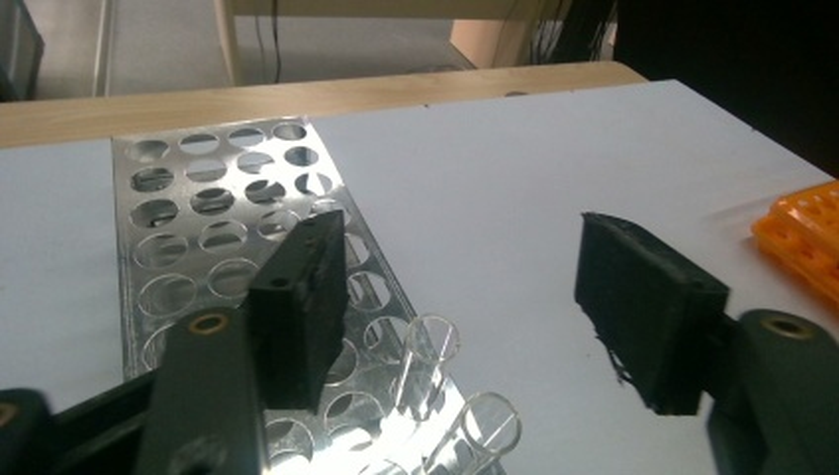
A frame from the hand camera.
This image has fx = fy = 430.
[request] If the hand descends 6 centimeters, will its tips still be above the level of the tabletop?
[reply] Yep.
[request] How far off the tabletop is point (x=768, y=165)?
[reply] Relative to the tabletop, the height of point (x=768, y=165) is 0.0 centimeters.
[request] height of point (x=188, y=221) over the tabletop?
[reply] Measured up from the tabletop, point (x=188, y=221) is at 7.4 centimeters.
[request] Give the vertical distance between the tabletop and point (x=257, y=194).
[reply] Measured up from the tabletop, point (x=257, y=194) is at 7.4 centimeters.
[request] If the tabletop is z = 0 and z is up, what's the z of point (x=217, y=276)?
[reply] Point (x=217, y=276) is 7.4 centimeters above the tabletop.
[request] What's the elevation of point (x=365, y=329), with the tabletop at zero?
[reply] Measured up from the tabletop, point (x=365, y=329) is at 7.4 centimeters.
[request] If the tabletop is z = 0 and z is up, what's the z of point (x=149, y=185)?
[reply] Relative to the tabletop, the height of point (x=149, y=185) is 7.3 centimeters.
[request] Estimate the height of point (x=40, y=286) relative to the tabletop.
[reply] Point (x=40, y=286) is 0.0 centimeters above the tabletop.
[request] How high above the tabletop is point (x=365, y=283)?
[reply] Measured up from the tabletop, point (x=365, y=283) is at 7.4 centimeters.
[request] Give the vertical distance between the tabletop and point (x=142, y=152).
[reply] Relative to the tabletop, the height of point (x=142, y=152) is 7.3 centimeters.
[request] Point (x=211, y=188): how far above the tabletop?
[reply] Point (x=211, y=188) is 7.4 centimeters above the tabletop.
